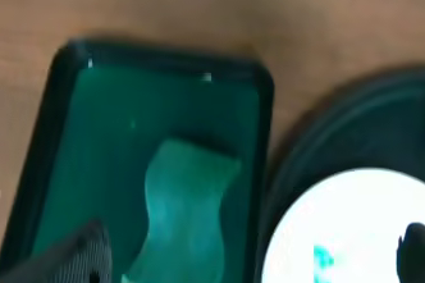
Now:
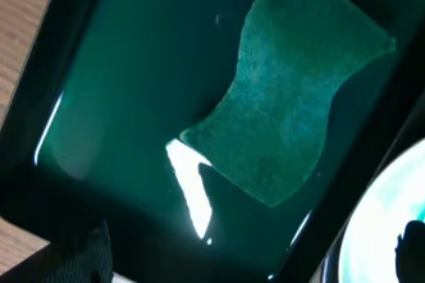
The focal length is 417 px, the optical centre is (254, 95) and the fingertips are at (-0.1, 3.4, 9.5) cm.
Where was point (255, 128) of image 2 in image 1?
[171, 253]
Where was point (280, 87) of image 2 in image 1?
[179, 219]
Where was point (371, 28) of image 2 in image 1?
[221, 159]
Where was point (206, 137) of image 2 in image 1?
[139, 273]
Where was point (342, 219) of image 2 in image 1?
out of view
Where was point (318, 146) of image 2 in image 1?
[219, 249]
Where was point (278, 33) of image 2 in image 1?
[167, 184]
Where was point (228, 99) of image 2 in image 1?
[147, 239]
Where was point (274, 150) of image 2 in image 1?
[189, 263]
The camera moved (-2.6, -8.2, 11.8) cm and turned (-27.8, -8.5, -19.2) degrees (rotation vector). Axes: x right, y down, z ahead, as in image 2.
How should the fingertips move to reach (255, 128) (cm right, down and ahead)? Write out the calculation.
Match in image 1: (171, 253)
Lens distortion: small
Without the rotation = (171, 253) rotated by (27.8, 8.5, 19.2) degrees = (225, 22)
Disparity in y = 22 - 128 = -106 px
Pixels from centre = 22 - 95 = -73 px
Depth = (focal length · move down - pixels from centre · move ahead) / disparity = (417 · (-8.2) - (-73) · 11.8) / (-106) = (-3419.4 - (-861.4)) / (-106) = -2558 / (-106) = 24.1 cm
Right of the camera = (x - centre x) · depth / focal length = (255 - 254) · 24.1 / 417 = 0.1 cm
Down from the camera = (y - centre y) · depth / focal length = (128 - 95) · 24.1 / 417 = 1.9 cm
Offset = (right, down, depth) - fingertips = (0.1, 1.9, 24.1) - (-0.1, 3.4, 9.5) = (0.2, -1.5, 14.6) cm
Between the fingers? no
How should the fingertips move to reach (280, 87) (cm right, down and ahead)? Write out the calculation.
Match in image 1: (179, 219)
Lens distortion: small
Without the rotation = (179, 219) rotated by (27.8, 8.5, 19.2) degrees = (241, -5)
Disparity in y = -5 - 87 = -92 px
Pixels from centre = -5 - 95 = -100 px
Depth = (focal length · move down - pixels from centre · move ahead) / disparity = (417 · (-8.2) - (-100) · 11.8) / (-92) = (-3419.4 - (-1180)) / (-92) = -2239.4 / (-92) = 24.3 cm
Right of the camera = (x - centre x) · depth / focal length = (280 - 254) · 24.3 / 417 = 1.5 cm
Down from the camera = (y - centre y) · depth / focal length = (87 - 95) · 24.3 / 417 = -0.5 cm
Offset = (right, down, depth) - fingertips = (1.5, -0.5, 24.3) - (-0.1, 3.4, 9.5) = (1.6, -3.9, 14.8) cm
Between the fingers? no
